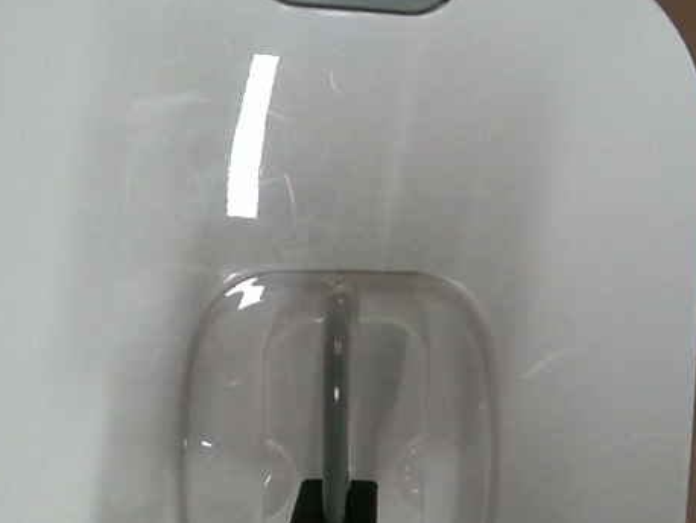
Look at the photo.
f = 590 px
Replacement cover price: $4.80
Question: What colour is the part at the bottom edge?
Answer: The part at the bottom edge is black.

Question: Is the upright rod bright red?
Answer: No, it's grey.

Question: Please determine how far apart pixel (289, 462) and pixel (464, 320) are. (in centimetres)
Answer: roughly 7.6 centimeters

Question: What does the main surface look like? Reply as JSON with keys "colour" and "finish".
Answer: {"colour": "pale grey", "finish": "glossy"}

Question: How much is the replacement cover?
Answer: The replacement cover costs $4.80.

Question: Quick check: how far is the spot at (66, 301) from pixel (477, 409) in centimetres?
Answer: roughly 13.9 centimeters

